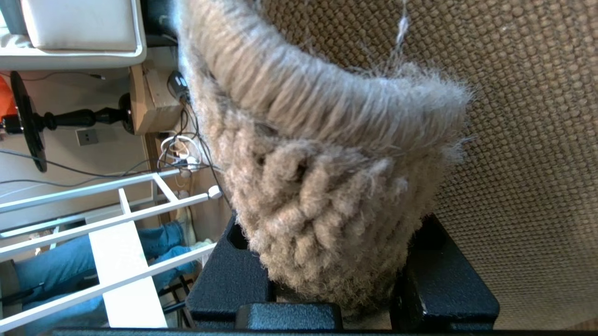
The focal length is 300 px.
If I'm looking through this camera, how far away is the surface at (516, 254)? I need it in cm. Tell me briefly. It's 14.3 cm away.
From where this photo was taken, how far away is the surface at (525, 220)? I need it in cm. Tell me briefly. Approximately 13.4 cm.
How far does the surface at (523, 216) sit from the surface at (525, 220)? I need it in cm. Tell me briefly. Around 0.2 cm.
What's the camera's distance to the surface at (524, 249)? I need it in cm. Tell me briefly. The camera is 14.2 cm from the surface at (524, 249).
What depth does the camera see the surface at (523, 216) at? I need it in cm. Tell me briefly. 13.4 cm from the camera.
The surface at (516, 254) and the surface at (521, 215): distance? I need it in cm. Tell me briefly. Best guess: 2.2 cm.
